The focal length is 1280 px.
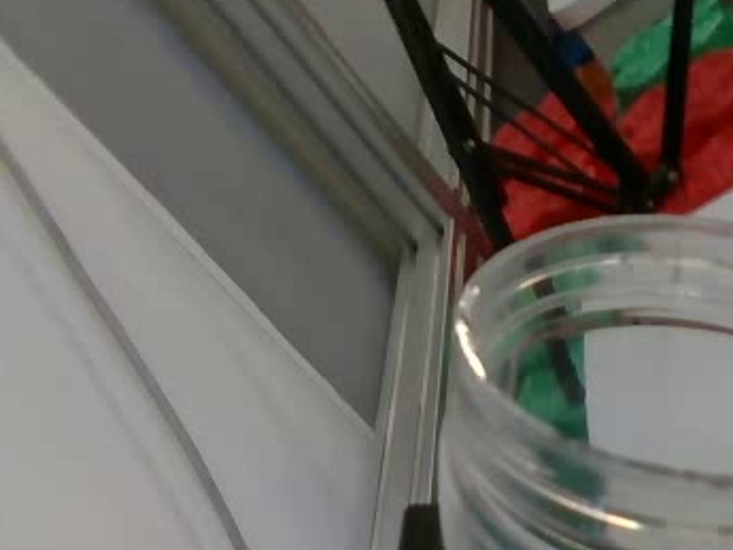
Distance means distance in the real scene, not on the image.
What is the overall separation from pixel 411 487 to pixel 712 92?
0.465 m

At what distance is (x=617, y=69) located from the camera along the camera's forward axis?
1286mm

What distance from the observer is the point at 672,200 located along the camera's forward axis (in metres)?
0.988

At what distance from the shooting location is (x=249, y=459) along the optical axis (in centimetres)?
83.5

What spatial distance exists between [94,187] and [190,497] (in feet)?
0.750

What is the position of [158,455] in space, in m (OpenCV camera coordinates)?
(-0.124, 0.108, 0.764)

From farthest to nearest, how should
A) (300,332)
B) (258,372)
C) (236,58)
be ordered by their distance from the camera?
(236,58), (300,332), (258,372)

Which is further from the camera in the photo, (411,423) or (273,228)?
(273,228)

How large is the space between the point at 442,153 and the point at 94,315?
0.624 metres

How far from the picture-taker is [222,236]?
3.183ft

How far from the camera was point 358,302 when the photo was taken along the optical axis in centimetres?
109.5

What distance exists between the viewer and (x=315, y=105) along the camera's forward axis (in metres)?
1.149

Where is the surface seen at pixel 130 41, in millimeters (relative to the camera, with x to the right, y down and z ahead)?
(-184, -182, 1022)

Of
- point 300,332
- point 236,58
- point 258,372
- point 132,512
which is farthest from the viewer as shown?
point 236,58

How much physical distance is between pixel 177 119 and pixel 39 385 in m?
0.351

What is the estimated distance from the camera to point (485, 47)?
1685mm

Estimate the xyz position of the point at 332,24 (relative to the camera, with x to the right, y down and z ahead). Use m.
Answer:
(-0.036, -0.271, 1.410)

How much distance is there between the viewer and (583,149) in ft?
3.858

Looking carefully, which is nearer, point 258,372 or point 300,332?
point 258,372

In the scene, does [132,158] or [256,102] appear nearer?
[132,158]

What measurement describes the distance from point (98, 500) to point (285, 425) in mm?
212

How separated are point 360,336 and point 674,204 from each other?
0.274 metres

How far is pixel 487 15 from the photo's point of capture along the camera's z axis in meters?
1.808
